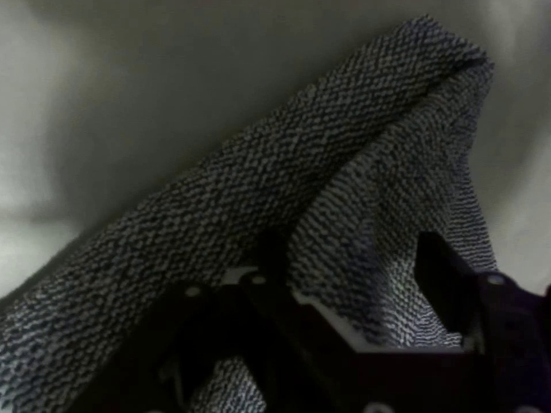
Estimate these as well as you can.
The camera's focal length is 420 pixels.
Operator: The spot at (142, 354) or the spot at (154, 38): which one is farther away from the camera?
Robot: The spot at (154, 38).
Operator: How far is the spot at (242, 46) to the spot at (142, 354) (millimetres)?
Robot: About 140 mm.
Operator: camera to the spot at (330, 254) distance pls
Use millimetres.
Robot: About 147 mm.
